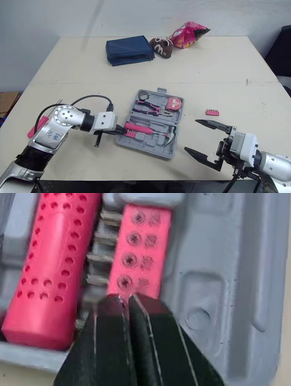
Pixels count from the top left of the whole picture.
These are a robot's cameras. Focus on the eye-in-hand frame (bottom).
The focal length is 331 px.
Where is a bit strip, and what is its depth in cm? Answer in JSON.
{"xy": [137, 249], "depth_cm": 10.8}
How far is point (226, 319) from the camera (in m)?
0.106
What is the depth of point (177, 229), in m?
0.117
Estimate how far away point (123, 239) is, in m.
0.109
